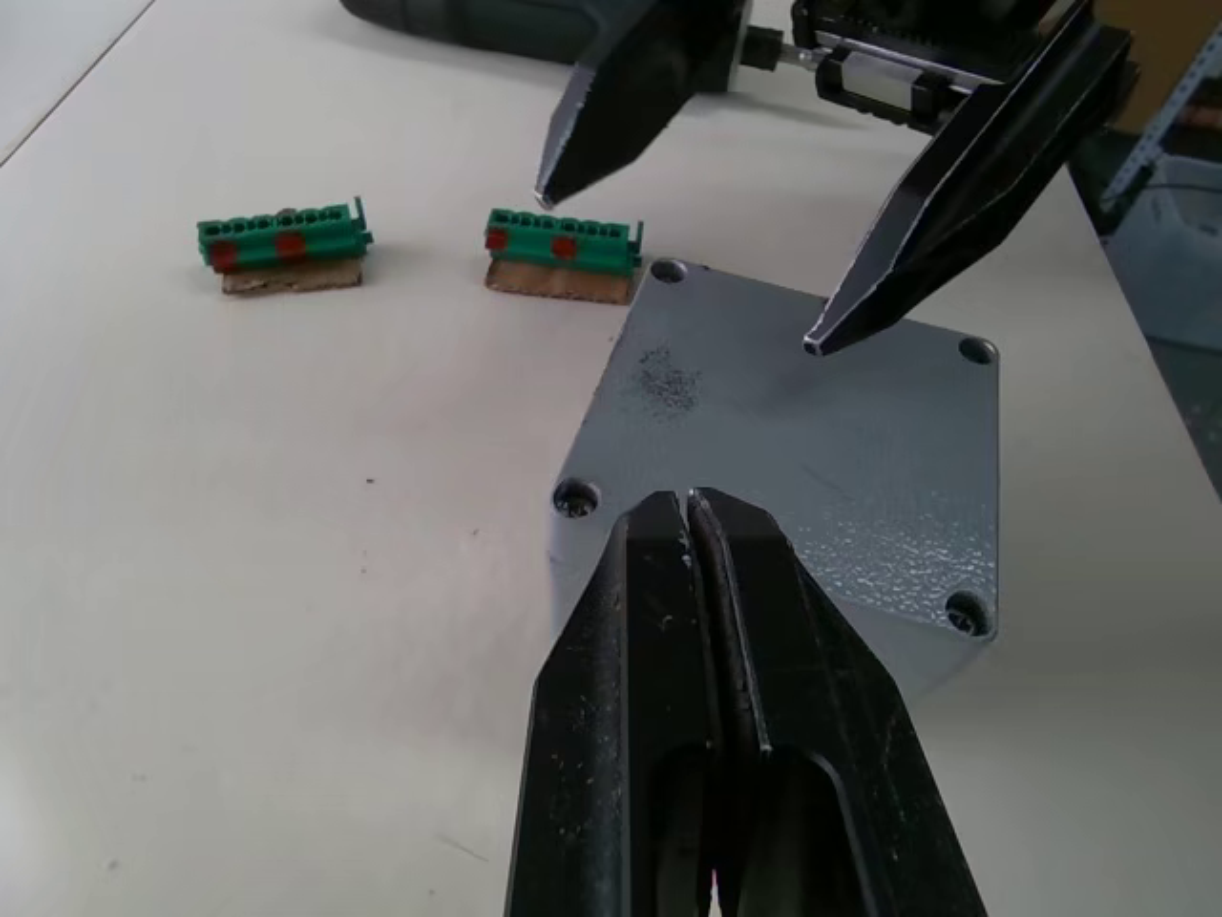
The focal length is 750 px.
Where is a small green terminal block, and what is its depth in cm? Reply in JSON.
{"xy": [587, 247], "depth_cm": 22.9}
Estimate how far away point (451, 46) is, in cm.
32.0
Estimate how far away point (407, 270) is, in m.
0.237
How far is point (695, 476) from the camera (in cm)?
13.1
